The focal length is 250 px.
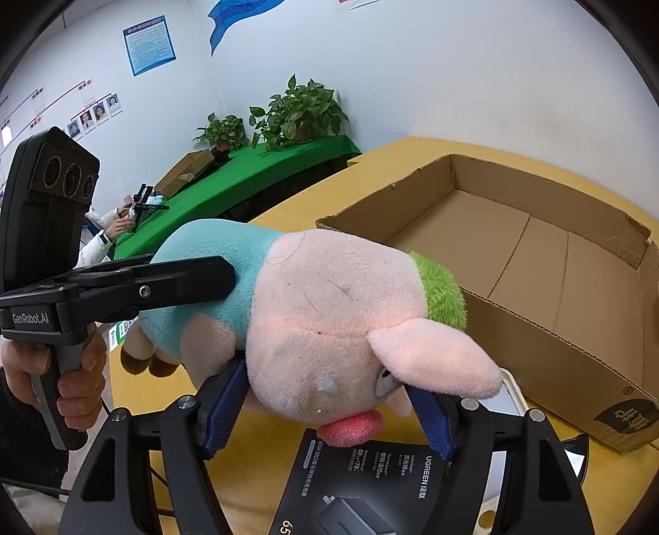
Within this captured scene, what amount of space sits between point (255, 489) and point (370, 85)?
1.237 metres

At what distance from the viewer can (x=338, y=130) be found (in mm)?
1053

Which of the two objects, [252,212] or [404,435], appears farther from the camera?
[252,212]

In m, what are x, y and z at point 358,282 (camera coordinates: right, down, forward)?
(0.012, -0.001, 0.091)

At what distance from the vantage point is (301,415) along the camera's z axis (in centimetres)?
9.0

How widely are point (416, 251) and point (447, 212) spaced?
115 millimetres

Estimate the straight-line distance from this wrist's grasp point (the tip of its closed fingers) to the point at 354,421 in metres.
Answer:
0.042

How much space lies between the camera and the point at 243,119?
158.7 centimetres

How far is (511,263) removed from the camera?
0.240 meters

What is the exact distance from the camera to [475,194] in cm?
38.6

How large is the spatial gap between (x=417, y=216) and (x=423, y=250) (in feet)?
0.276

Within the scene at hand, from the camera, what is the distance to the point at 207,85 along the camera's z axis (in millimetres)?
1467

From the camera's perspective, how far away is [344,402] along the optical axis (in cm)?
8.9

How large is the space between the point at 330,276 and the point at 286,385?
43mm

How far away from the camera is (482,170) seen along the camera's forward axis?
36.6 cm

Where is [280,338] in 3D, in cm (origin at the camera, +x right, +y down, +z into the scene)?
(-1.6, 1.9, 8.5)

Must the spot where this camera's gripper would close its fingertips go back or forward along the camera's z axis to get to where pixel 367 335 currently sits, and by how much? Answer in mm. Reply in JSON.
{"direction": "back", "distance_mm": 45}

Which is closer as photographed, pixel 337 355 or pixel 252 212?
pixel 337 355

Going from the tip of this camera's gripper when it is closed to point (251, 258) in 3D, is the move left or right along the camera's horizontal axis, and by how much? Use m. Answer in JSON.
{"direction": "left", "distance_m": 0.032}

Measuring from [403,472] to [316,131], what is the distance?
119.3 centimetres

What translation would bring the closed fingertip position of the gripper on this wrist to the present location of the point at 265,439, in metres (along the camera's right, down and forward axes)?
(-0.050, 0.089, 0.043)

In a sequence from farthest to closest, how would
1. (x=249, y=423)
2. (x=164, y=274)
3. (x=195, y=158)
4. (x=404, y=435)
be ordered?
(x=195, y=158), (x=249, y=423), (x=404, y=435), (x=164, y=274)

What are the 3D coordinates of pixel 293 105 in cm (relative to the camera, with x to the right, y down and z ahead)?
(-14.5, -80.5, 92.9)

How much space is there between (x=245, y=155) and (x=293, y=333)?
4.934 feet

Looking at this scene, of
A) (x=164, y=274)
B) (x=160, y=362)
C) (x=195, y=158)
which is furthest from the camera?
(x=195, y=158)

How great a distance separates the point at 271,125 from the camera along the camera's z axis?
3.206ft
